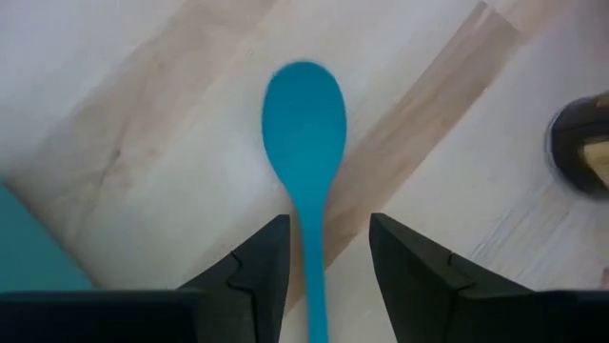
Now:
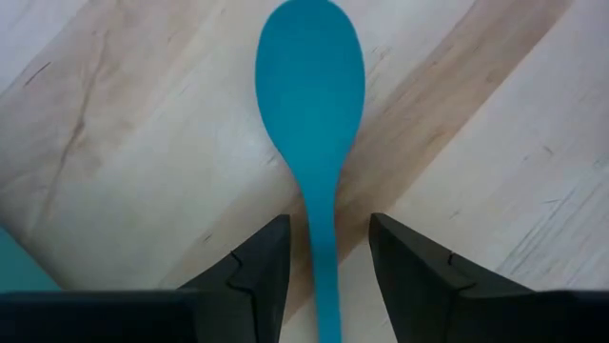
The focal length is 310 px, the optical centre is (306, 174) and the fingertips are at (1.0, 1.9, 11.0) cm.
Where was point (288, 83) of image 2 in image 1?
[287, 124]
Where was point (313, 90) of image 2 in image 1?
[306, 129]
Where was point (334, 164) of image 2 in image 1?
[323, 186]
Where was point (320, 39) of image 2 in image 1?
[312, 93]
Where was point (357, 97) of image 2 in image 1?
[341, 134]
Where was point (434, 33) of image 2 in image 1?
[399, 88]
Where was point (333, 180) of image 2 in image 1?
[323, 199]
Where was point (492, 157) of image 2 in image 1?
[449, 183]
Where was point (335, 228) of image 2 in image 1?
[323, 239]
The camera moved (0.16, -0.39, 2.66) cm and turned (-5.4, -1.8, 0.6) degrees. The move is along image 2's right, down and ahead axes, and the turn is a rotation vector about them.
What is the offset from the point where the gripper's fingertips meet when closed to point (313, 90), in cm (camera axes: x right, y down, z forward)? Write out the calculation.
Match in image 1: (306, 129)
Lens distortion: small
Corrected for the turn = (306, 129) rotated by (5.4, 1.8, -0.6) degrees = (315, 99)
Parallax in y = 99 - 90 = 9 px, too small to triangulate
Depth: about 10.0 cm
Right of the camera = (x - centre x) * depth / focal length = (313 - 306) * 10.0 / 310 = 0.2 cm
Down from the camera = (y - centre y) * depth / focal length = (90 - 174) * 10.0 / 310 = -2.7 cm
Offset = (right, down, depth) - fingertips = (0.2, -2.7, 10.0) - (1.0, 1.9, 11.0) = (-0.8, -4.6, -1.0) cm
Between the fingers? no
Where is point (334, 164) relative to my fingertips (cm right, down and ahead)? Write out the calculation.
Match in image 1: (323, 186)
Lens distortion: small
Corrected for the turn = (323, 186) rotated by (5.4, 1.8, -0.6) degrees = (333, 157)
Parallax in y = 157 - 164 = -7 px, too small to triangulate
Depth: about 10.3 cm
Right of the camera = (x - centre x) * depth / focal length = (334 - 306) * 10.3 / 310 = 0.9 cm
Down from the camera = (y - centre y) * depth / focal length = (164 - 174) * 10.3 / 310 = -0.3 cm
Offset = (right, down, depth) - fingertips = (0.9, -0.3, 10.3) - (1.0, 1.9, 11.0) = (-0.1, -2.2, -0.7) cm
Between the fingers? no
